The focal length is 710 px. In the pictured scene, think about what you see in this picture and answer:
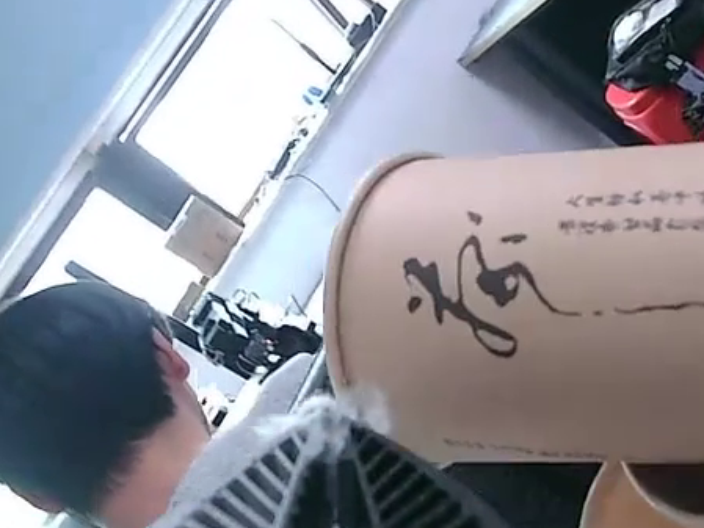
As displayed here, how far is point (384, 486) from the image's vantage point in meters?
0.103

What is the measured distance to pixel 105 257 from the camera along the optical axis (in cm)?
247.1

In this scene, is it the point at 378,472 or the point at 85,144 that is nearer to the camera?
the point at 378,472

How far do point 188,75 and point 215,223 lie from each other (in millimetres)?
504

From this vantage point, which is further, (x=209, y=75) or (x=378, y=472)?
(x=209, y=75)

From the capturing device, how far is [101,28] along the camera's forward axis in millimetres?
2271

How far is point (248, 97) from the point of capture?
2512mm

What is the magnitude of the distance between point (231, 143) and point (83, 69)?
51.9cm

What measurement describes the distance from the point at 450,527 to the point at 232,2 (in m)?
2.537

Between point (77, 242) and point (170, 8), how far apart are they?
82.6 cm

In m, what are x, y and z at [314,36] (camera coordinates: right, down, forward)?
(-0.130, -0.782, 2.497)

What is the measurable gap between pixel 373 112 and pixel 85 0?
954 mm

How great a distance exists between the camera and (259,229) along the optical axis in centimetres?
240.8

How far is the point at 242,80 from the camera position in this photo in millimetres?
2495

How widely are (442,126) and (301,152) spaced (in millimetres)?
486

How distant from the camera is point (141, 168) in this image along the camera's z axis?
2.398 m

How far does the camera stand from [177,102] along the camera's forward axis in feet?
8.067

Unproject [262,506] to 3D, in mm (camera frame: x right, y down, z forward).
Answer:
(-12, 34, 98)

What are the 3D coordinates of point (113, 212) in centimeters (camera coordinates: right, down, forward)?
(-81.0, -17.5, 244.6)

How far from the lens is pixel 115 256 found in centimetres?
247.6
